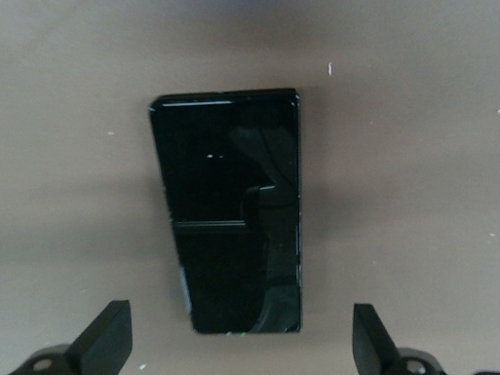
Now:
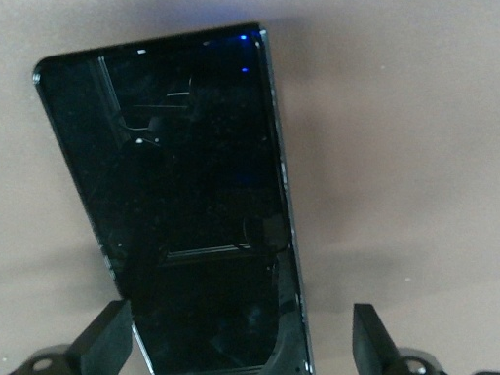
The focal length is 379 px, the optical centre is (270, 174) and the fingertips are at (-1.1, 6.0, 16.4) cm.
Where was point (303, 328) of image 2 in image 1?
[298, 292]
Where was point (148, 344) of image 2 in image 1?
[191, 288]
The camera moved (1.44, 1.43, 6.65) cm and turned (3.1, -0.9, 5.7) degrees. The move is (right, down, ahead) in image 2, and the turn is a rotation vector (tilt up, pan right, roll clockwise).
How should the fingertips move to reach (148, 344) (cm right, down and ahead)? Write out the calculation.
In image 1: (191, 288)
Lens distortion: small
Corrected for the turn = (191, 288) rotated by (-3.1, 0.9, -5.7) degrees = (209, 318)
Disparity in x = 209 - 148 = 61 px
Pixels from centre = 209 - 270 = -61 px
Depth = (focal length × move right - pixels from centre × move ahead) / disparity = (379 × 1.44 - (-61) × 6.65) / 61 = (545.76 - (-405.65)) / 61 = 951.41 / 61 = 15.6 cm
Right of the camera = (x - centre x) × depth / focal length = (148 - 270) × 15.6 / 379 = -5.0 cm
Down from the camera = (y - centre y) × depth / focal length = (344 - 174) × 15.6 / 379 = 7.0 cm
From the fingertips = (right, down, depth) - fingertips = (-5.0, 7.0, 15.6) - (-1.1, 6.0, 16.4) = (-3.9, 1.0, -0.8) cm
Would the fingertips close on that exact spot? maybe
